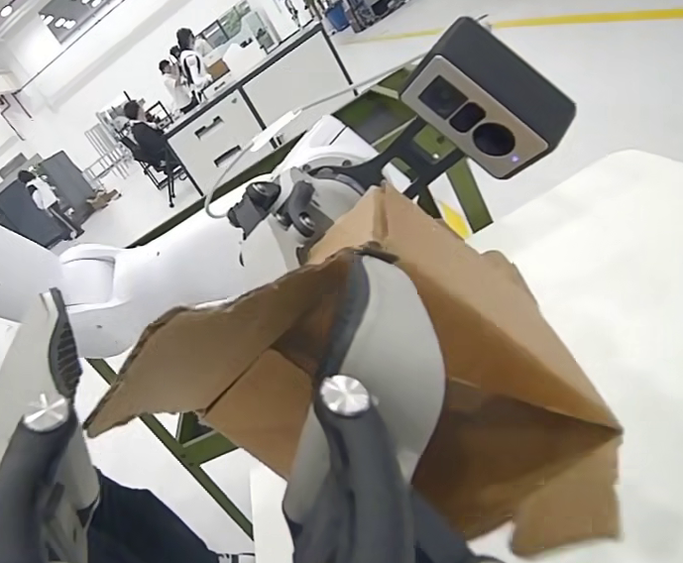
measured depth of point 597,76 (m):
2.529
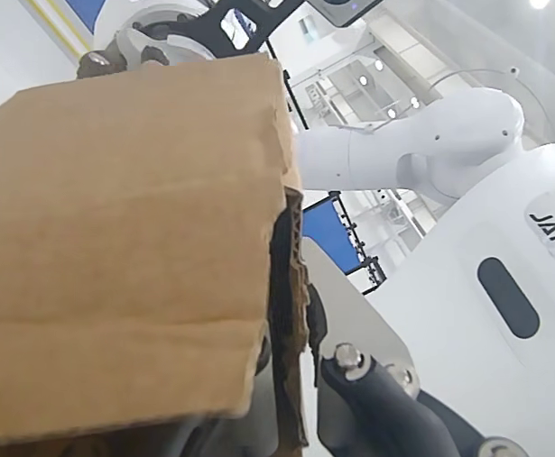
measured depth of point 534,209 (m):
0.315
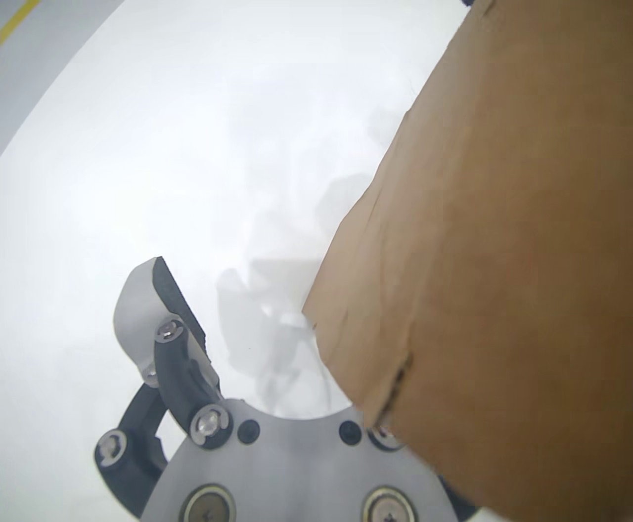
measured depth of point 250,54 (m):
0.204
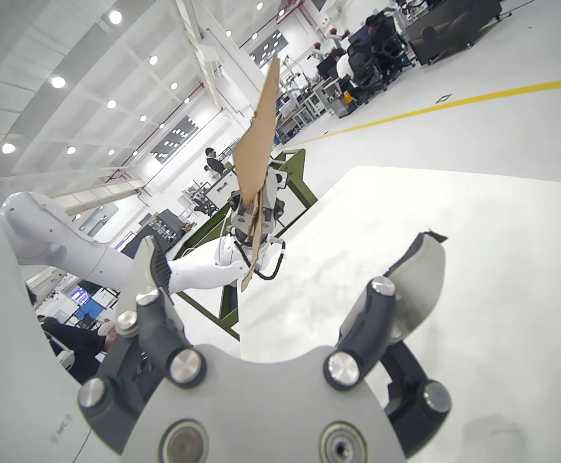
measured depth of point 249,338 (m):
0.500
